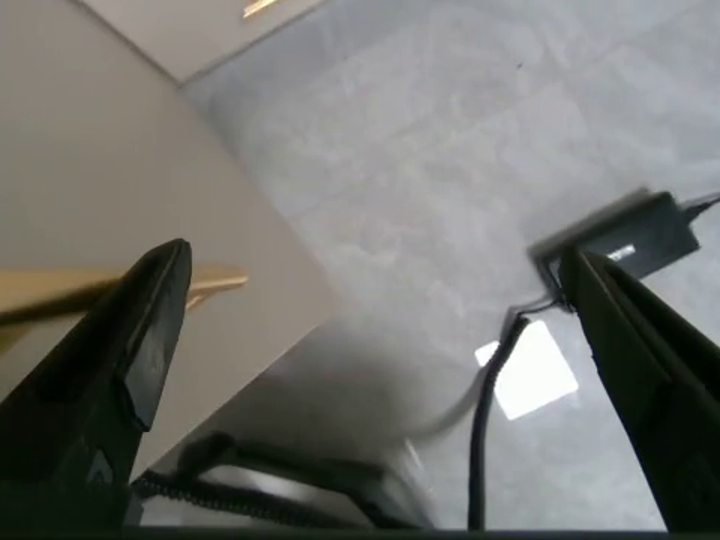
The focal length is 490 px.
### please estimate depth for the floor at (x=465, y=152)
Use centimetres. A rough figure will do. Don't use digits.
seventy-three centimetres

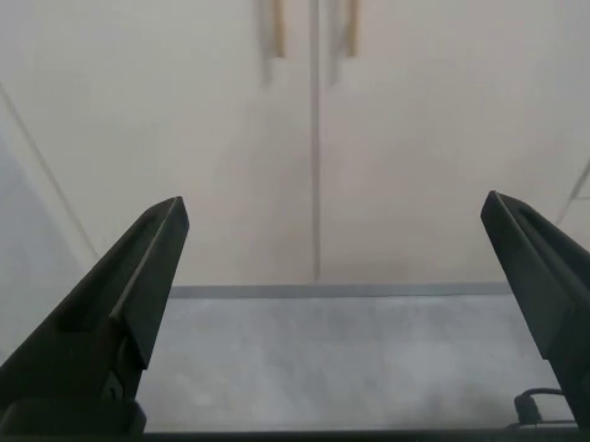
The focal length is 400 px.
### please estimate depth for the cupboard doors at (x=315, y=123)
Use centimetres. A rough figure will do. Don't use digits.
fifty centimetres

